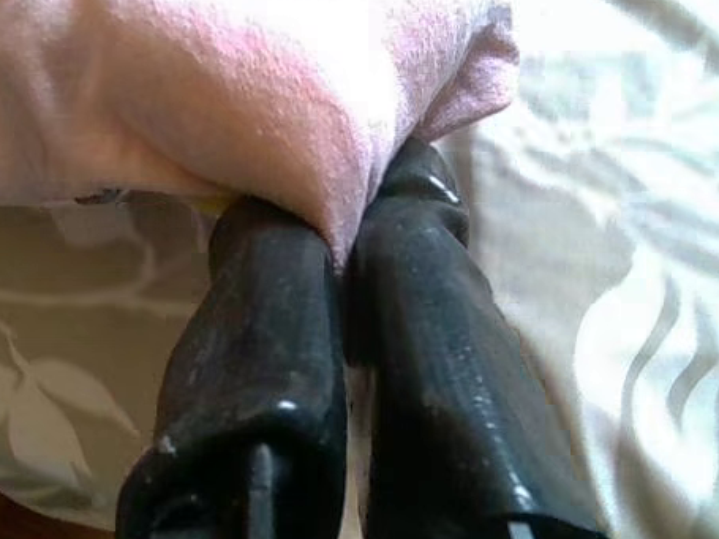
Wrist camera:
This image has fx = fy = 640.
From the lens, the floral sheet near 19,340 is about 0.198 meters away.
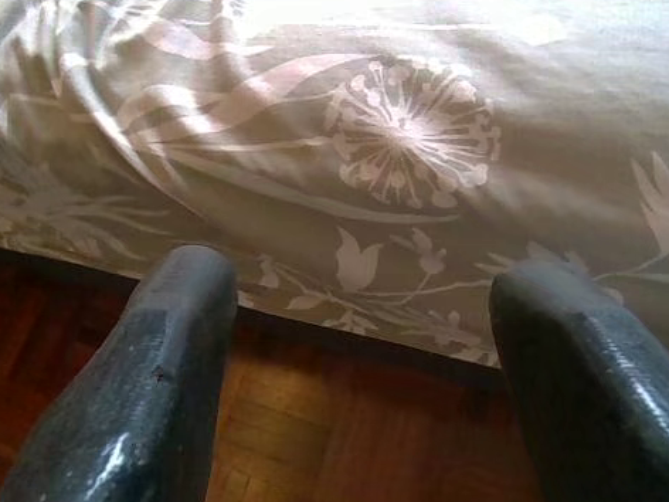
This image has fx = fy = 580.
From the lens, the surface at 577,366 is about 0.072 meters away.
